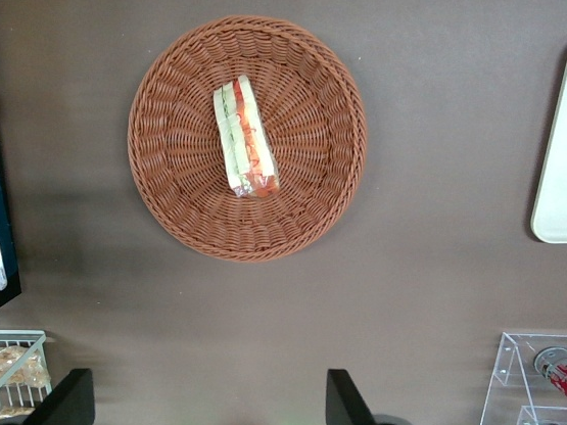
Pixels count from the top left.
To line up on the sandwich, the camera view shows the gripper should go up.
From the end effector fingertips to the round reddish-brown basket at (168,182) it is 41 centimeters.
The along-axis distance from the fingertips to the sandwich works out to 30 centimeters.
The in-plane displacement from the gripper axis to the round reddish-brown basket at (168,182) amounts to 9 centimeters left and 8 centimeters up.
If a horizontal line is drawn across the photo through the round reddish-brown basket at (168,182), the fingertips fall below it.
